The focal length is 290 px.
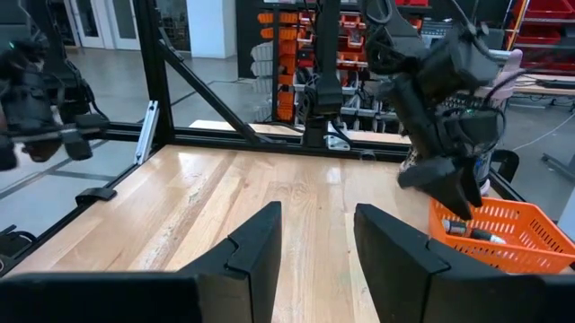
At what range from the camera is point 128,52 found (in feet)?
17.722

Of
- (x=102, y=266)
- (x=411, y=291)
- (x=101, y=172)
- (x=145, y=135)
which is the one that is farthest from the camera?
(x=101, y=172)

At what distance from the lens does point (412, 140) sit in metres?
0.395

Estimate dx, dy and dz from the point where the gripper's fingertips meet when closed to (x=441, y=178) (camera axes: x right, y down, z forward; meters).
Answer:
(0.170, -0.001, 0.234)

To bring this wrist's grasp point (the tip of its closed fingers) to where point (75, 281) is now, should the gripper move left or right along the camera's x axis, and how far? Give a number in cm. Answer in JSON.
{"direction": "left", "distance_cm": 3.6}

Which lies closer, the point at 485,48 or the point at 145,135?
the point at 485,48

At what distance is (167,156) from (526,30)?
4434 millimetres

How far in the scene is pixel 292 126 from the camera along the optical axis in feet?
2.681

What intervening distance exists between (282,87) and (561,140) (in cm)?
303.6

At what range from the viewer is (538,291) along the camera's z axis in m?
0.036

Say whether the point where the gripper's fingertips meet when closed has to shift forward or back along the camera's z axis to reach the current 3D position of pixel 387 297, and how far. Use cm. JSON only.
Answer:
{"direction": "back", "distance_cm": 3.1}

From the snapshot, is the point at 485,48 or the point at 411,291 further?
the point at 485,48

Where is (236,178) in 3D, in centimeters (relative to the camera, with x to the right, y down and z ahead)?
(-10.5, 3.0, 58.7)

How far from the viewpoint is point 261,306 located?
7.0 centimetres

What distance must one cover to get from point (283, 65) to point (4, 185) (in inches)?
93.15

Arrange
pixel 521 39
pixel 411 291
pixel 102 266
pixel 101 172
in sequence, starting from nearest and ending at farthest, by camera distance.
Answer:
pixel 411 291
pixel 102 266
pixel 101 172
pixel 521 39

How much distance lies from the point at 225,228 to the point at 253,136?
0.977ft

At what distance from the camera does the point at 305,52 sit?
2.521m

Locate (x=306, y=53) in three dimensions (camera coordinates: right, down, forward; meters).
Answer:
(0.156, -0.957, 2.526)

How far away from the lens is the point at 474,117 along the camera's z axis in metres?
0.353

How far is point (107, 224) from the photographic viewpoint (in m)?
0.447

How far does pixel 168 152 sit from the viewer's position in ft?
2.246

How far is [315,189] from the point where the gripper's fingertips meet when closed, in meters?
0.452

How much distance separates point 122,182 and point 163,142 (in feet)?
0.597

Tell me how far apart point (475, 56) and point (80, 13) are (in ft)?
21.543

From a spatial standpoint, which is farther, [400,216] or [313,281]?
[400,216]

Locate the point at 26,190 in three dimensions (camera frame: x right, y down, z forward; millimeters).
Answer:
(-1897, 197, 2085)
